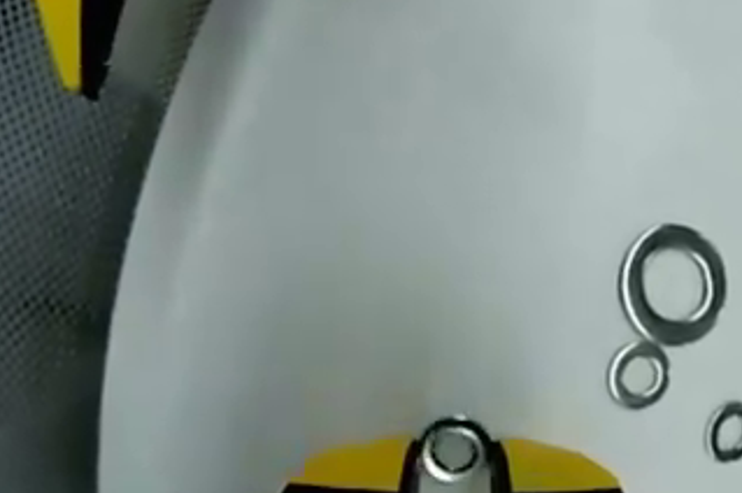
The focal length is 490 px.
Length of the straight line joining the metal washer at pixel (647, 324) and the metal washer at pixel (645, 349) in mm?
7 mm
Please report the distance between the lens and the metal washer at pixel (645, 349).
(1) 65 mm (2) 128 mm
2
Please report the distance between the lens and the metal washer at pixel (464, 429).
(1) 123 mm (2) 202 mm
1
